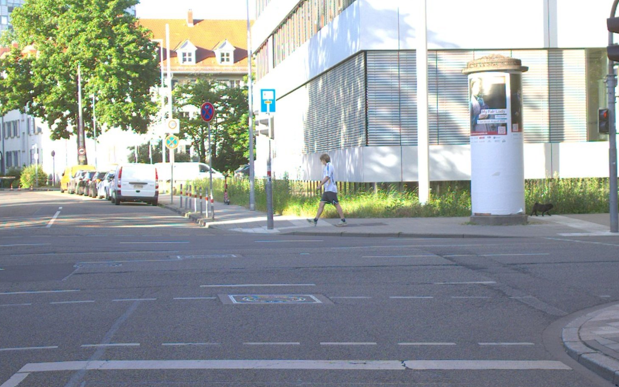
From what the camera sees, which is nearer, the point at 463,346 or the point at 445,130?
the point at 463,346

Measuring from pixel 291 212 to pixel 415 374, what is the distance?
111 ft

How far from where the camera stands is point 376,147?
46.9m

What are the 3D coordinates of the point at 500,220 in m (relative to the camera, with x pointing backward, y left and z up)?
(-36.20, -4.79, -0.67)

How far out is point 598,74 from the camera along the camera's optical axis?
47770mm

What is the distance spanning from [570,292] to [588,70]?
3103cm

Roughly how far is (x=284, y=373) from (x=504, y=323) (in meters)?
4.19

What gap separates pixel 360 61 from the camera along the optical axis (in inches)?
2008

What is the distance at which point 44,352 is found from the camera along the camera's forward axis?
12.6 metres

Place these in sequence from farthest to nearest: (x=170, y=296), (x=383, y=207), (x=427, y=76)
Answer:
(x=427, y=76) → (x=383, y=207) → (x=170, y=296)

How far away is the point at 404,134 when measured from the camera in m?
47.1

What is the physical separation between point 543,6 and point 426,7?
3.89 metres

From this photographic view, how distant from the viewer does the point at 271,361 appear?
11750mm

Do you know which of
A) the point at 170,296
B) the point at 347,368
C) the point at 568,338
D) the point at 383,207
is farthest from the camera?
the point at 383,207

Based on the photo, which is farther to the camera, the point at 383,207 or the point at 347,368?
the point at 383,207

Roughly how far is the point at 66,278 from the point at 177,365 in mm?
9445

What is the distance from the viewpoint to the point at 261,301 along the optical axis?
16.6 meters

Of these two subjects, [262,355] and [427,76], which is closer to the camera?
[262,355]

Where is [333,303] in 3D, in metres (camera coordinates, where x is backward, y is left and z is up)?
(-16.25, -0.27, -1.23)

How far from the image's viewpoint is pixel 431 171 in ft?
155

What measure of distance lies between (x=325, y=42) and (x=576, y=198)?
22.0 meters

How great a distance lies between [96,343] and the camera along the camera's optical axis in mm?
12949

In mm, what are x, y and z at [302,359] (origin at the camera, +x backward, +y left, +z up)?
(-11883, 58, -1353)
